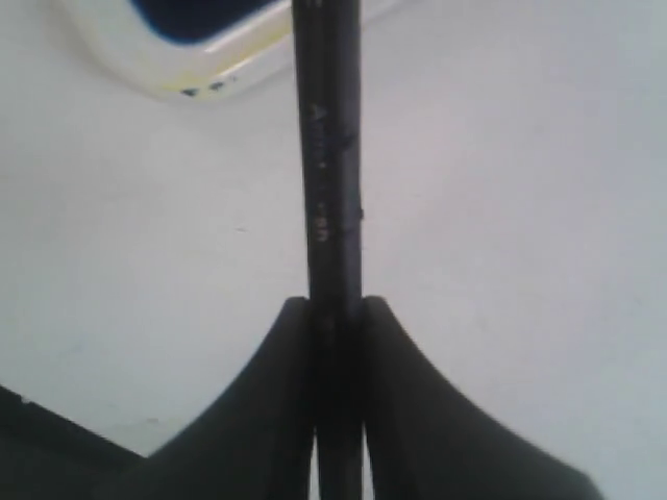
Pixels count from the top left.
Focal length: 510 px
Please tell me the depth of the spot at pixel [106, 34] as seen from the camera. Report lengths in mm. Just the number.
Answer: 167
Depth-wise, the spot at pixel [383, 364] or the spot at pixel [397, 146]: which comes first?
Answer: spot at pixel [383, 364]
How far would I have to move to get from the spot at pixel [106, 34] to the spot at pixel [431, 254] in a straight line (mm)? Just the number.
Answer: 145
